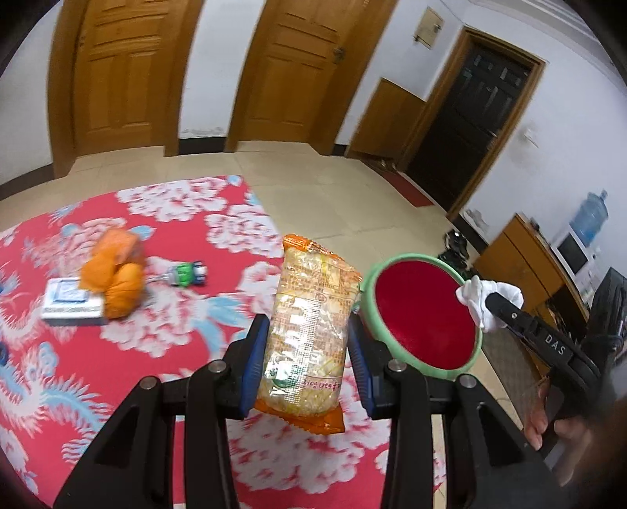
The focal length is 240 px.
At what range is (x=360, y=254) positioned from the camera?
1256mm

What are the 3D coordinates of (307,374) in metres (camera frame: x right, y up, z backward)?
(-0.001, -0.052, -0.100)

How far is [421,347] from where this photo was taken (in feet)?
1.671

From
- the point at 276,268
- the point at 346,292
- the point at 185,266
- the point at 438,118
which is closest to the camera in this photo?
the point at 346,292

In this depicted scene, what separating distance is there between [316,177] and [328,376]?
171.9 cm

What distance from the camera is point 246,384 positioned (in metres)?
0.075

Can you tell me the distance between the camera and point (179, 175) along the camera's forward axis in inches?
48.78

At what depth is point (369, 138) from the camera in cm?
209.3

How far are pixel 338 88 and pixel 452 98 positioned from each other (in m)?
1.290

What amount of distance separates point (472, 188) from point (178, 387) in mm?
2437

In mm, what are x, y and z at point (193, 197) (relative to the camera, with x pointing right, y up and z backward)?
(-179, 93, -329)

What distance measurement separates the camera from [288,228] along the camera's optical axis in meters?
1.220

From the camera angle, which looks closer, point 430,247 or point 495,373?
point 495,373

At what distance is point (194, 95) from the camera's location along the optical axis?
1.124m

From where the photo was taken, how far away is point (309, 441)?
16.6 centimetres

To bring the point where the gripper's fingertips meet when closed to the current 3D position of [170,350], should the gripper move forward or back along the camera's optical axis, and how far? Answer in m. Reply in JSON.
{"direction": "forward", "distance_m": 0.052}

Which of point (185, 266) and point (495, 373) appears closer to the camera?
point (185, 266)

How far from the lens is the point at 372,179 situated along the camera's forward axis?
2030 mm

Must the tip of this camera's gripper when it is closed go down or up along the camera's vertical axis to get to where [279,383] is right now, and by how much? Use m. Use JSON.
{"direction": "down", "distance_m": 0.020}

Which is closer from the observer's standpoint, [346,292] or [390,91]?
[346,292]

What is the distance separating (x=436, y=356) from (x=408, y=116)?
2.419 m

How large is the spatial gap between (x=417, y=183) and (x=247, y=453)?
2836mm

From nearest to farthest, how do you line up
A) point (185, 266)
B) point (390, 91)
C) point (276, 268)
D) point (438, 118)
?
point (185, 266) → point (276, 268) → point (390, 91) → point (438, 118)

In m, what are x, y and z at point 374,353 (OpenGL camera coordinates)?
(0.025, -0.037, -0.087)

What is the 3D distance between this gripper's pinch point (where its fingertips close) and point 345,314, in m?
0.021

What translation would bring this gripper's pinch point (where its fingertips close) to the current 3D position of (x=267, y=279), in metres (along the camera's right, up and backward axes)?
(-0.050, 0.011, -0.143)

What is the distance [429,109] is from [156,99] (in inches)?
98.05
